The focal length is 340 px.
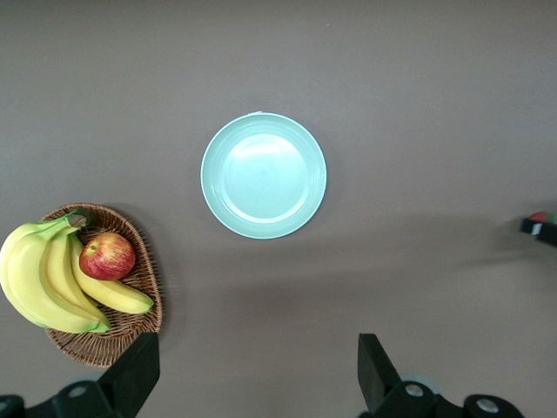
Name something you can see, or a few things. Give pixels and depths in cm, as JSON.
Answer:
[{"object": "wicker basket", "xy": [130, 331], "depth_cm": 58.0}, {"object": "pale mint plate", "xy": [264, 175], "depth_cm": 54.7}]

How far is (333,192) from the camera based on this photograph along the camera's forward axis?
1.814 feet

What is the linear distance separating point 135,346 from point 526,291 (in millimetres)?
642

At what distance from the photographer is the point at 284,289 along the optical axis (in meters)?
0.571

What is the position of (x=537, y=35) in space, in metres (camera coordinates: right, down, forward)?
(0.397, -0.275, 0.521)

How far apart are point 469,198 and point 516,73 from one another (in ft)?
0.677

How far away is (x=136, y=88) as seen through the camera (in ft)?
1.780

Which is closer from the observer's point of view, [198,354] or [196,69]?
[196,69]

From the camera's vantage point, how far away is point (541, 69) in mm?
526

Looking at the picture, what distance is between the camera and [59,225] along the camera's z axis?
482 mm

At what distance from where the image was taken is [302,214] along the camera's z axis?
21.33 inches

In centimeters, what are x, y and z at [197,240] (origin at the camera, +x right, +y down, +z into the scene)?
(-14.0, 4.7, 56.6)

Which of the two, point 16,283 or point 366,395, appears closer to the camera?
point 366,395

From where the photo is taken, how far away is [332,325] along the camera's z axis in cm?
57.6

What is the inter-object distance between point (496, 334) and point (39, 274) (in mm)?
725

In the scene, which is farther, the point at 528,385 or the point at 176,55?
the point at 528,385

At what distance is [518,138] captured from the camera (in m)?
0.538

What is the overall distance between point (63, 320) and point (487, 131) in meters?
0.709
